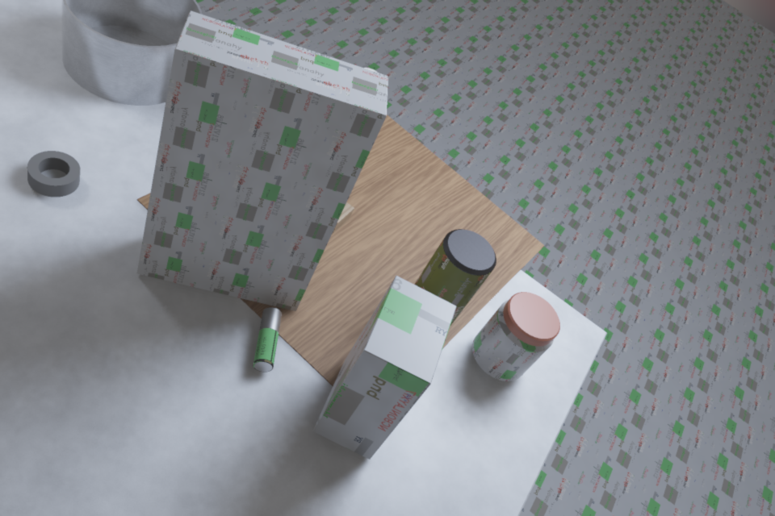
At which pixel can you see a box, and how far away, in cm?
(254,161), 64.8 cm

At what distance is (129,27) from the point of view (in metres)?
1.020

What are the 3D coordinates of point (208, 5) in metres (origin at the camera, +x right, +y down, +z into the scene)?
(-0.646, -0.914, 2.587)

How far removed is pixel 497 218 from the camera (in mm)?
1051

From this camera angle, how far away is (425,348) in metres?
0.642

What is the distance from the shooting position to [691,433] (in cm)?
211.6

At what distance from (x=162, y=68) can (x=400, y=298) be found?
1.539ft

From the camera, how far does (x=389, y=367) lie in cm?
62.2

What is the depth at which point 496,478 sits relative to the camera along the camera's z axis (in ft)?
2.550

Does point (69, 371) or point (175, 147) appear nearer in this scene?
point (175, 147)

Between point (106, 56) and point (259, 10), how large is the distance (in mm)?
1940

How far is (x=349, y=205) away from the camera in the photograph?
0.924 m

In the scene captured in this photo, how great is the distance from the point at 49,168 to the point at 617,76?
10.063 feet

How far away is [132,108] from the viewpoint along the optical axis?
36.57 inches

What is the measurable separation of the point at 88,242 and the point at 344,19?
2276mm

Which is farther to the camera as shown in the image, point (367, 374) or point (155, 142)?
point (155, 142)

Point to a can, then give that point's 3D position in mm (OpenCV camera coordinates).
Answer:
(458, 268), at (77, 11, 785)

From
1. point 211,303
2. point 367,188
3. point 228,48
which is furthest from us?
point 367,188

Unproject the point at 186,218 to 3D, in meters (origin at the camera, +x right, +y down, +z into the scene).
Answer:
(-0.199, -0.039, 0.707)
